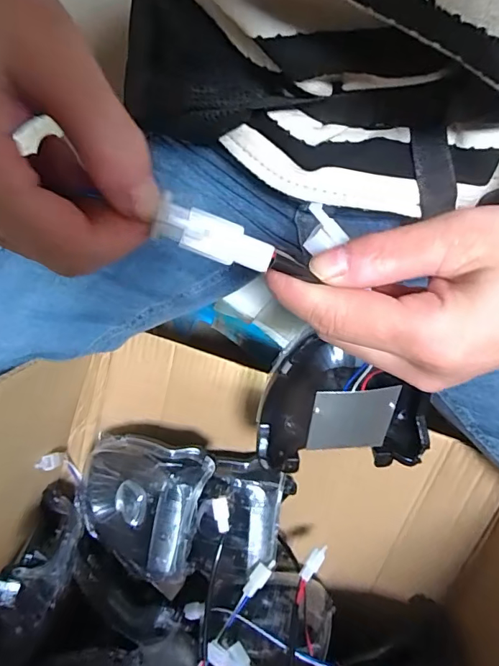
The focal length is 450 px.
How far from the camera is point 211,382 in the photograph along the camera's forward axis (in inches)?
17.70

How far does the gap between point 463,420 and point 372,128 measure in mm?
231

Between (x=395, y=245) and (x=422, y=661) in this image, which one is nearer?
(x=395, y=245)

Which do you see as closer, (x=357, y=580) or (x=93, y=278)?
(x=93, y=278)

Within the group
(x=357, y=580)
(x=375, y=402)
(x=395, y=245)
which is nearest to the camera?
(x=395, y=245)

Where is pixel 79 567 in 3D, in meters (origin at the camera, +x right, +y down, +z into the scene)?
(-0.159, 0.219, 0.424)

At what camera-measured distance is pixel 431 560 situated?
0.437 metres

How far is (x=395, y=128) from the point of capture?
274 millimetres

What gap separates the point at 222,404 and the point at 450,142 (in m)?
0.297

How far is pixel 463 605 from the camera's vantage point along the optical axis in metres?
0.406

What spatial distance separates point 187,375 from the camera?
17.82 inches

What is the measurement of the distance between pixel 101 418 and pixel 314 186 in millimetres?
328

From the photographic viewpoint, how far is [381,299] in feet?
0.486

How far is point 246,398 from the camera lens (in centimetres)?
44.4

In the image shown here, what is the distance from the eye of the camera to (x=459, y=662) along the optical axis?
1.278 ft

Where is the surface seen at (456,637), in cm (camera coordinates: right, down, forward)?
(18.2, 26.9, 40.0)

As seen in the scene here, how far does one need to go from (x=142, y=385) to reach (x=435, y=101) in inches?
13.88

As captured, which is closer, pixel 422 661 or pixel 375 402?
pixel 375 402

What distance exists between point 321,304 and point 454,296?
41 millimetres

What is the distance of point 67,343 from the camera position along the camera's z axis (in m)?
0.354

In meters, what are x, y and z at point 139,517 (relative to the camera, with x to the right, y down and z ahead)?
(-0.103, 0.173, 0.425)

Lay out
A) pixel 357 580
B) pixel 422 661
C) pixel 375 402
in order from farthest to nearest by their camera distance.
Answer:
pixel 357 580 → pixel 422 661 → pixel 375 402

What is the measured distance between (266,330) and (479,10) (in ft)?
1.083
